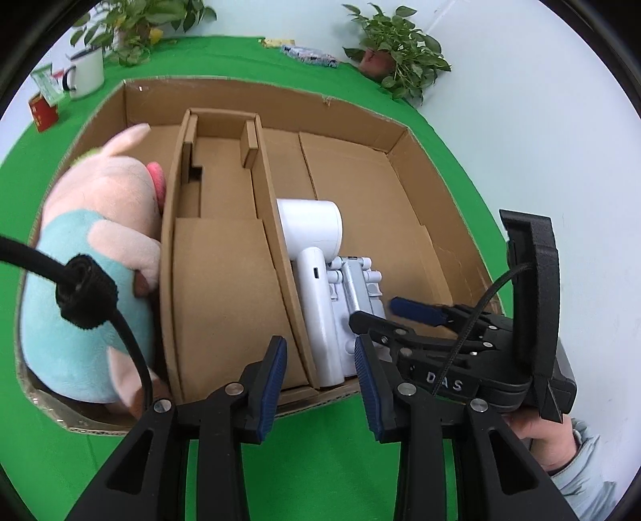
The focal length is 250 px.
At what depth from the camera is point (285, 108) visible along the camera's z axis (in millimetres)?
278

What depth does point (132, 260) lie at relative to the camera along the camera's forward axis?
0.096m

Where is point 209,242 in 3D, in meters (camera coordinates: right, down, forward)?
(-0.076, -0.024, 0.153)

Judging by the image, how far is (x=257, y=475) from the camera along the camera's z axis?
0.143 m

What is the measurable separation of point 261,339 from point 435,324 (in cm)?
15.3

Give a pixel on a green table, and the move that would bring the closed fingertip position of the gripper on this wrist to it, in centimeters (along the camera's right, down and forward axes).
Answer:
(440, 160), offset (32.4, -35.3, 42.6)

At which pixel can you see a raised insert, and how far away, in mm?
[224,297], 138 mm

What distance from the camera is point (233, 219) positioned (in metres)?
0.172

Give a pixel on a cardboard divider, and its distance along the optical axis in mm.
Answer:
(272, 249), 170 mm

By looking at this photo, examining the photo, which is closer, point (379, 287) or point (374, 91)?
point (379, 287)

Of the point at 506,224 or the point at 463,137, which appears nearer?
the point at 506,224

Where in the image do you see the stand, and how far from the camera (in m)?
[356, 297], 0.213 m

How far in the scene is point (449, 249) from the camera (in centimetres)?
30.4

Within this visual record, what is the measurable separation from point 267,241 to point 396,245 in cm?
18.1

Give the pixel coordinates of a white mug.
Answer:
(85,74)

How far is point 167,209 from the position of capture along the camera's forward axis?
0.429 feet

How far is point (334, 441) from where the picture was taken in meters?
0.179

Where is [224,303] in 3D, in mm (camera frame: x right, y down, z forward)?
(-57, 15, 135)

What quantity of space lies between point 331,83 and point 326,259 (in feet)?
1.980

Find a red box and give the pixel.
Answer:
[41,114]

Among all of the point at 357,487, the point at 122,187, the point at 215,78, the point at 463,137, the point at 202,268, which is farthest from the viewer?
the point at 463,137

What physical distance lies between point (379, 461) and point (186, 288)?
8.73 inches

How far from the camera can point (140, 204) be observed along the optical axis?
109mm
